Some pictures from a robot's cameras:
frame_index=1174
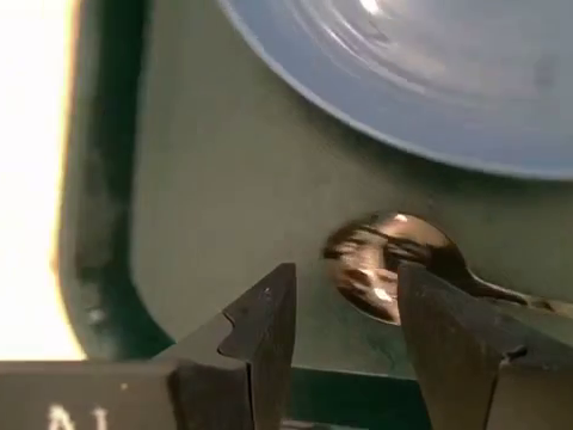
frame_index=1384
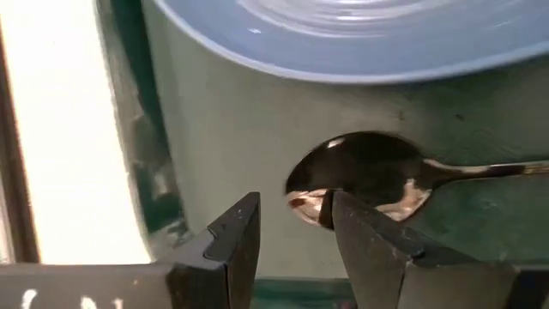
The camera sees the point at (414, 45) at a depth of 10.0 cm.
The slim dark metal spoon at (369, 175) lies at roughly 11.8 cm from the camera.
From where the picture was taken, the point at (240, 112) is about 15.8 cm away.
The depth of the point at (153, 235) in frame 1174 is 18.7 cm.
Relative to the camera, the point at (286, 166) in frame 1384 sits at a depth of 14.7 cm.
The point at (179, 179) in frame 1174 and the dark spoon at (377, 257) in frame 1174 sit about 10.0 cm from each other.
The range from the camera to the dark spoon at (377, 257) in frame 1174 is 15.0 cm.
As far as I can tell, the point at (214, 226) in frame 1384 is 7.3 cm from the camera.
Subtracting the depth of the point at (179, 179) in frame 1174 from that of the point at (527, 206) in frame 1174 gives -3.7 cm.
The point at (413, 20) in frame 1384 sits 10.6 cm from the camera.
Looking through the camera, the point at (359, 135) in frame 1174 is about 16.9 cm away.
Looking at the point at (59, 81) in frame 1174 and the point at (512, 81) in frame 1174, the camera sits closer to the point at (512, 81) in frame 1174.
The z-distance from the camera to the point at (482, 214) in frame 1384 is 11.0 cm.
